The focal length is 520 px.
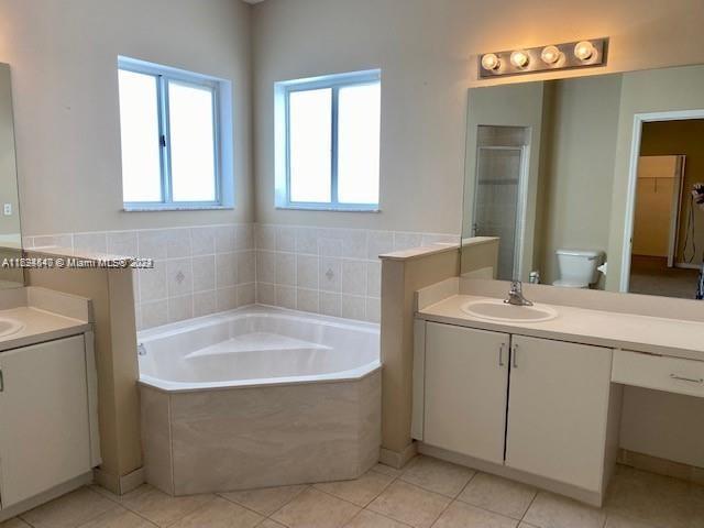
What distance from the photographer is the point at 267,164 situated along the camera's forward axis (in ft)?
12.1

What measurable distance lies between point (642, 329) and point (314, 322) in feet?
6.33

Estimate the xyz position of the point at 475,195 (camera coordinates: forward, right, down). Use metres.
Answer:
(2.88, 0.68, -0.38)

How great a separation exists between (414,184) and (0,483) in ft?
7.95

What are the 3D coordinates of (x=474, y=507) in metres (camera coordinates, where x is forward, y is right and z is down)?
(2.18, 0.51, 1.01)

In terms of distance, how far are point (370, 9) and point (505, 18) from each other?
85 centimetres

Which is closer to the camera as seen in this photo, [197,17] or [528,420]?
[528,420]

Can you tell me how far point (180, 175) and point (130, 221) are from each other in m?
0.55

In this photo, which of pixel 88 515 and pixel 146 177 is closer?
pixel 88 515

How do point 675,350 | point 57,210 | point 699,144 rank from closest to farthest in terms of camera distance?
point 675,350
point 699,144
point 57,210

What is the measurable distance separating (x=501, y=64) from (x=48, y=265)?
241 centimetres

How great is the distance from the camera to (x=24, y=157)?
2.56m

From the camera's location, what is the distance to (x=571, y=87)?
255 centimetres

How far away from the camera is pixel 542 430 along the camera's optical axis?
7.25ft

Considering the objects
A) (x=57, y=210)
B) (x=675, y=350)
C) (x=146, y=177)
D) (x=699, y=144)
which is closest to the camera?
(x=675, y=350)

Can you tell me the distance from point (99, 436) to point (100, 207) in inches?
49.4

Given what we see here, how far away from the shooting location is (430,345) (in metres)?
2.45

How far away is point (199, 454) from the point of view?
2230mm

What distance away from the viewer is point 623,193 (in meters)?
2.45

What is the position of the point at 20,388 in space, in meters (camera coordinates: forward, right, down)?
(2.00, -1.26, 0.48)

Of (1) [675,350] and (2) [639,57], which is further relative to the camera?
(2) [639,57]

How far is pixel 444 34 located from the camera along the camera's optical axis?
291cm

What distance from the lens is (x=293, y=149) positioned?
3762mm
